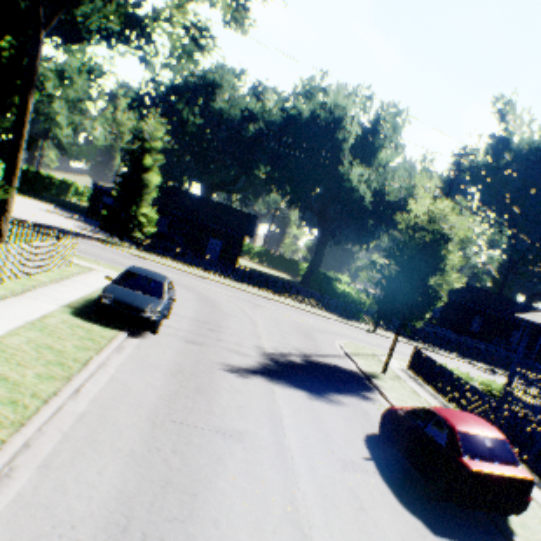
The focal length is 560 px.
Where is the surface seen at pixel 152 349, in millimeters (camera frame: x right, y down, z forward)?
(-3234, 2358, 16268)

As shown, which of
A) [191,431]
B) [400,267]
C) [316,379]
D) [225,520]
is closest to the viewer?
[225,520]

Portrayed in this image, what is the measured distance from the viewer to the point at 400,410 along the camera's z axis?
13.1 meters

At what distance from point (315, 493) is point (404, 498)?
2.20 meters

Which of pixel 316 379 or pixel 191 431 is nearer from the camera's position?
pixel 191 431

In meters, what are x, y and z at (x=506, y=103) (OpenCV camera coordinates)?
(33.48, -22.94, 78.49)

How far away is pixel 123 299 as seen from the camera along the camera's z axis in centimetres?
1736

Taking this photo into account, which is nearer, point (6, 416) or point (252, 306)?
point (6, 416)

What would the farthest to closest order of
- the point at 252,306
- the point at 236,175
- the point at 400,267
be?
the point at 236,175 > the point at 252,306 > the point at 400,267

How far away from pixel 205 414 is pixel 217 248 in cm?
4361

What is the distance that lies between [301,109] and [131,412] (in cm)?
5716

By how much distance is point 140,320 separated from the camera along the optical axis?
17.2 m

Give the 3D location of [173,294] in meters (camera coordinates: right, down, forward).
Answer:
(-3.29, 0.99, 20.56)

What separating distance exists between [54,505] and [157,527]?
130cm

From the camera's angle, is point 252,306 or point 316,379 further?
point 252,306

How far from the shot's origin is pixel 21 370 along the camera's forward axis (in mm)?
11283

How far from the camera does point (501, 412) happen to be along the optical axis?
702 inches

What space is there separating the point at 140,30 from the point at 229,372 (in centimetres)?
1355

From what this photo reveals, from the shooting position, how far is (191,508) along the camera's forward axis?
790 centimetres

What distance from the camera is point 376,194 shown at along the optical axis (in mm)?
57391

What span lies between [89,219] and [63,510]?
54156 mm

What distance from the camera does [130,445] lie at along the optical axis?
949cm

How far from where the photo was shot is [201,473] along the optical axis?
9.14m
